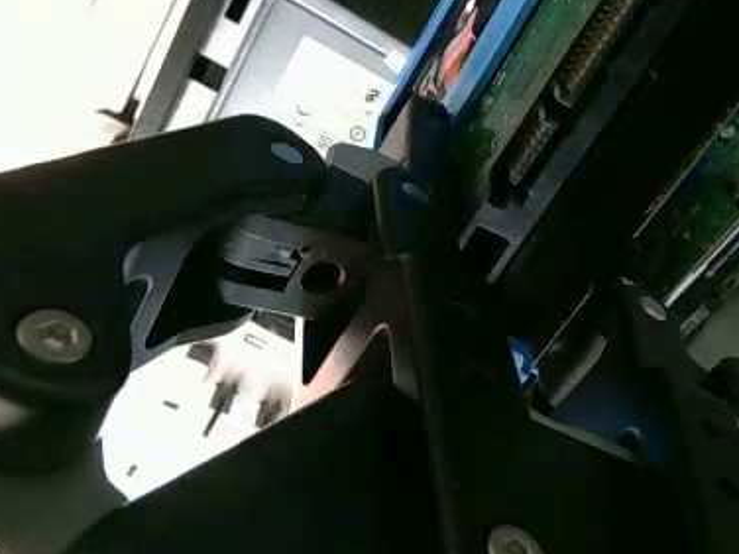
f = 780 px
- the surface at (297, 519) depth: 0.07 meters
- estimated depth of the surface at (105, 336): 0.08 meters
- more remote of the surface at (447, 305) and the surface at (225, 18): The surface at (225, 18)
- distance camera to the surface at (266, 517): 0.07 meters
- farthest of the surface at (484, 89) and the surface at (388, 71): The surface at (388, 71)
